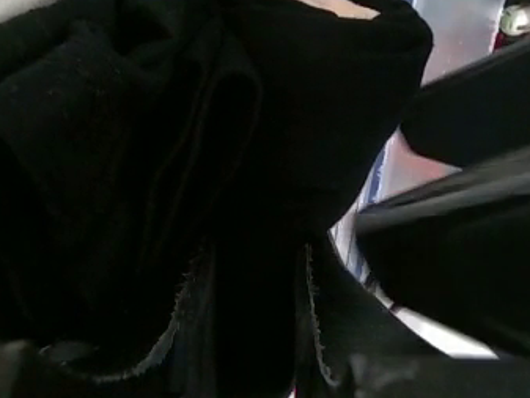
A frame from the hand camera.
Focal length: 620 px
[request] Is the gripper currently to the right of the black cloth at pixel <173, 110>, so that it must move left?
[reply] yes
